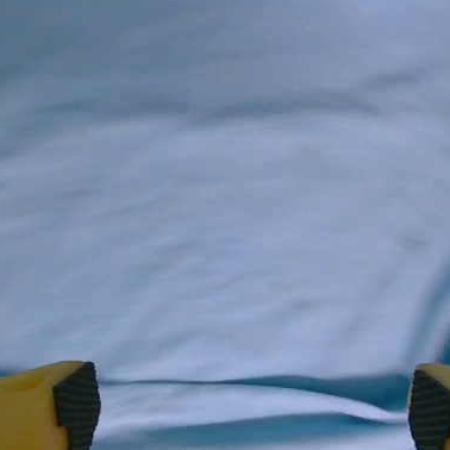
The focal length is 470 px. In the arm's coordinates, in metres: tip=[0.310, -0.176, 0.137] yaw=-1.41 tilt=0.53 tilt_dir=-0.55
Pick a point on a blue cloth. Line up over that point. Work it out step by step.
Blue cloth: pixel (256, 172)
Where the gripper would land: (152, 269)
Error right in the picture: about 0.052 m
Error up in the picture: about 0.045 m
Picture right, in the arm's axes = (cos(yaw), sin(yaw)) = (cos(-1.41), sin(-1.41)) = (0.160, -0.987)
Picture up, in the arm's axes = (-sin(yaw), cos(yaw)) = (0.987, 0.160)
Move = error right * picture right + error up * picture up = 0.052 * (0.160, -0.987) + 0.045 * (0.987, 0.160) = (0.053, -0.044) m
Target = tip + move = (0.310, -0.176) + (0.053, -0.044) = (0.363, -0.220) m
Distance to move = sqrt(0.053^2 + (-0.044)^2) = 0.069 m
Lined up to begin with (within 0.02 m)? 0.069 >= 0.02, so no
